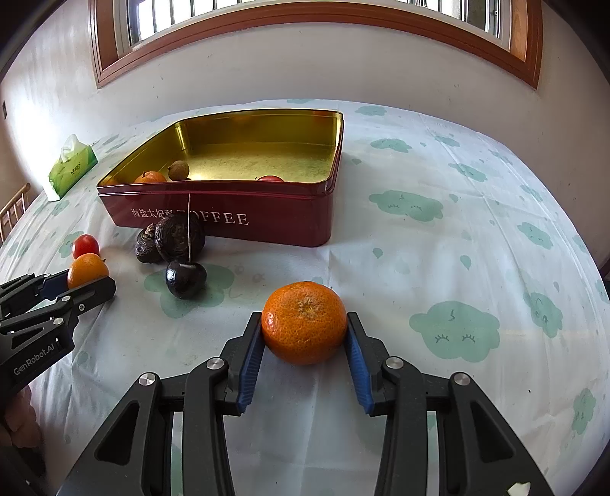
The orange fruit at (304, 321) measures 3.9 centimeters across.
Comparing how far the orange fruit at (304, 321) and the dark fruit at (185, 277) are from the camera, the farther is the dark fruit.
